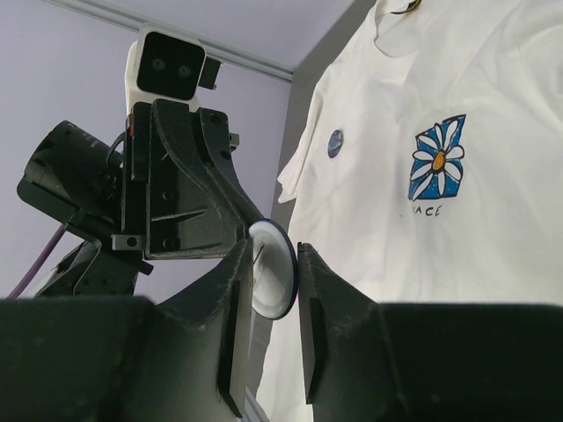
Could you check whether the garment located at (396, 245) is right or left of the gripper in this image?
right

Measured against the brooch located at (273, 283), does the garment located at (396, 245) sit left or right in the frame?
right

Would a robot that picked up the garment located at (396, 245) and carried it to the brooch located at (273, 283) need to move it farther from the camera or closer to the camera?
closer

